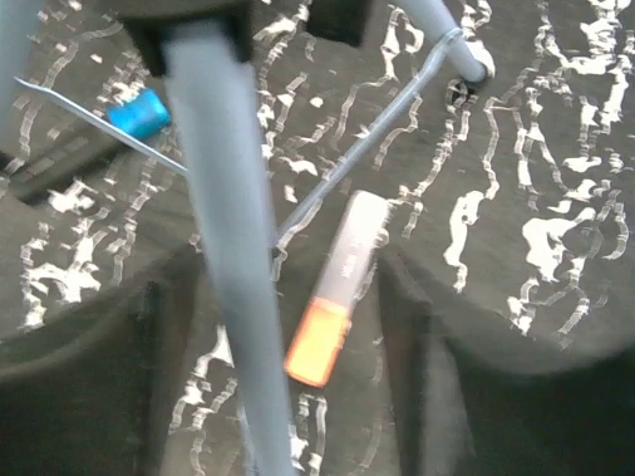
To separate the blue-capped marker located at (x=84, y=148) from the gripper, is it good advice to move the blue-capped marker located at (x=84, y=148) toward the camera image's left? yes
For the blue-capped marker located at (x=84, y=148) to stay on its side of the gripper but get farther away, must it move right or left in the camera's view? left
